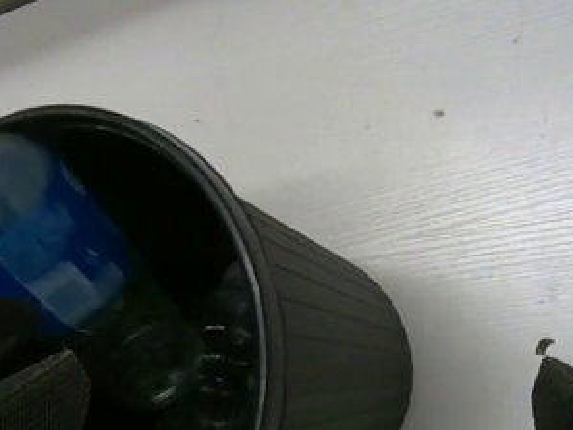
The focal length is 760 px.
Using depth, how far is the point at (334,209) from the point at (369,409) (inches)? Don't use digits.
eight inches

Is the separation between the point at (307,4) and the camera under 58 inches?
yes

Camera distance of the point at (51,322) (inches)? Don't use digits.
fourteen inches

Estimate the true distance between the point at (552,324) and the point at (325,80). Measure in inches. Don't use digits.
ten inches

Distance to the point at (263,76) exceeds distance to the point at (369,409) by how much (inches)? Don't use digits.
eight inches

